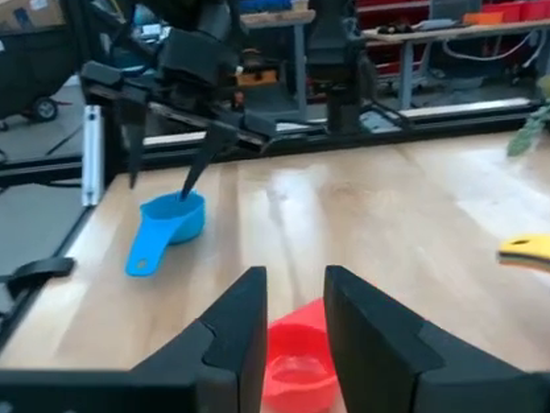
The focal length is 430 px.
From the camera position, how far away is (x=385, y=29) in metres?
3.265

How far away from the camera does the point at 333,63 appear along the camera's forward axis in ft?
1.980

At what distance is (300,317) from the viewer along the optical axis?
0.280 metres

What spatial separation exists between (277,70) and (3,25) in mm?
2654

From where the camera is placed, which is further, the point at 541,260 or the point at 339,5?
the point at 339,5

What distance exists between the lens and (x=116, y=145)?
61.6cm

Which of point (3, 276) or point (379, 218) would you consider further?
point (3, 276)

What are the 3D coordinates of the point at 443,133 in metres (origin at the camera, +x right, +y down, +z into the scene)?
(0.255, -0.110, 0.662)

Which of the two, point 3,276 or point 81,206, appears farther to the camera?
point 3,276

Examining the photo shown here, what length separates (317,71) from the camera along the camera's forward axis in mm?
622

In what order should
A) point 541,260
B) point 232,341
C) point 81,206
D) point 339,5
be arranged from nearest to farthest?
point 232,341 → point 541,260 → point 81,206 → point 339,5

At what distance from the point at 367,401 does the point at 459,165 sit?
54.2 cm

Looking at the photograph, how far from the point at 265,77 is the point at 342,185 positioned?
3.510m

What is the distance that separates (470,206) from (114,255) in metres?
0.372

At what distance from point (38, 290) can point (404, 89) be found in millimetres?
3375

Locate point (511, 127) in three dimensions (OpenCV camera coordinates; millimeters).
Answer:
(359, -121, 669)

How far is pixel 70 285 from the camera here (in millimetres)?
378

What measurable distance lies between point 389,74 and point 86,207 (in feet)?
11.951

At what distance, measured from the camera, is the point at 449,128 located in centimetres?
66.1

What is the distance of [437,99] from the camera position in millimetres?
3641

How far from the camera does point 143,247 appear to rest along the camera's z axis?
0.376 metres

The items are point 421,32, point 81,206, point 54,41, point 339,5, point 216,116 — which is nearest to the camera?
point 216,116

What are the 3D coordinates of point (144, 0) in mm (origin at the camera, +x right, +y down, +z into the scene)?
(-114, -179, 365)
